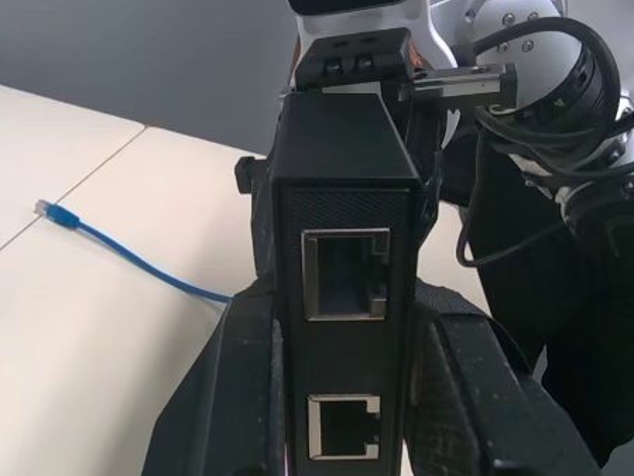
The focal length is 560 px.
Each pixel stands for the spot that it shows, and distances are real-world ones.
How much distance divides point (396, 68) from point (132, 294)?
321mm

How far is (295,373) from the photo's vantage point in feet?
0.277

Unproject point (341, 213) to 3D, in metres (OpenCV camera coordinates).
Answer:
(0.003, -0.003, 0.078)

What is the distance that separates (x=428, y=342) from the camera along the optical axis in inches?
3.01

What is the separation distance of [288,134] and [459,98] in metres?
0.100

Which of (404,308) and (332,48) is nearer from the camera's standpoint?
(404,308)

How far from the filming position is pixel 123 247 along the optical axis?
46.9 centimetres

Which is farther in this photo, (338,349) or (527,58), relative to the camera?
(527,58)

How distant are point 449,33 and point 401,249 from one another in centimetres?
20.9

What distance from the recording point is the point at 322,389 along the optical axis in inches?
3.37

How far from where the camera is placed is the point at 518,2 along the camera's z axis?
251 millimetres

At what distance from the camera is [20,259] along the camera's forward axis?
434 millimetres

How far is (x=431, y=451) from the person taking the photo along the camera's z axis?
0.073 m

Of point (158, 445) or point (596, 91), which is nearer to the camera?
point (158, 445)

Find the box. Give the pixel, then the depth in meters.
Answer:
(341, 189), 0.077 meters

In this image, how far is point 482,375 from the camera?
67mm

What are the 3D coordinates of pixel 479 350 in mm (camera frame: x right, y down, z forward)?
(21, 14, 71)

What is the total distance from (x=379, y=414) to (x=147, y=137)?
69.4 centimetres
